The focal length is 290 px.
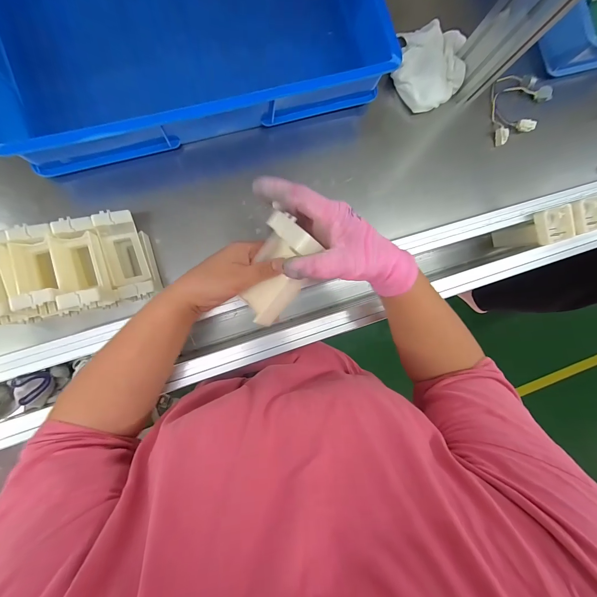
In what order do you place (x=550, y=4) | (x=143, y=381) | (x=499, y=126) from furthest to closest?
(x=499, y=126) > (x=550, y=4) > (x=143, y=381)

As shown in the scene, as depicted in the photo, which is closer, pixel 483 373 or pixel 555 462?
pixel 555 462

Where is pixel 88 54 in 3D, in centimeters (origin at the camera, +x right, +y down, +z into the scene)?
(-35.1, -40.7, 48.7)

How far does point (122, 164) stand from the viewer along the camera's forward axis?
0.50 m

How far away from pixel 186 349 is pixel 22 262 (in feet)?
0.81

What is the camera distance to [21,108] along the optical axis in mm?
454

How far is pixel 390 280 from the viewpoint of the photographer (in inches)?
11.48

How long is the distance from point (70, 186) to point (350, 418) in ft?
1.84

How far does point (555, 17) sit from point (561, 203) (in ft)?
0.85

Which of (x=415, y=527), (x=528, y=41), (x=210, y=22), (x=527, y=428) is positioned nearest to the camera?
(x=415, y=527)

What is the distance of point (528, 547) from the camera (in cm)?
16.1

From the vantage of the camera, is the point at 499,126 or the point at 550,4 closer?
the point at 550,4

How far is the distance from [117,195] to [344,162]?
1.345 ft

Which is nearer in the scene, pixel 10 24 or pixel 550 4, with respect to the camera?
pixel 550 4

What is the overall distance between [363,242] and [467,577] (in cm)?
23.1

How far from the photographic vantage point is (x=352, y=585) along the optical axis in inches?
6.42

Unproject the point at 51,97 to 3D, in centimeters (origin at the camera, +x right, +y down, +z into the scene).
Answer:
(-39.8, -32.3, 46.8)

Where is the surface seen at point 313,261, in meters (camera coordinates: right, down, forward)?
(0.013, -0.033, 0.257)

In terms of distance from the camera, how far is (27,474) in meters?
0.23

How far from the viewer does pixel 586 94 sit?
2.209ft

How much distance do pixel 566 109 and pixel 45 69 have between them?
3.571ft

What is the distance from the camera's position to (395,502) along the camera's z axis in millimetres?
191

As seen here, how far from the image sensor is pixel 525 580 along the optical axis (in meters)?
0.15
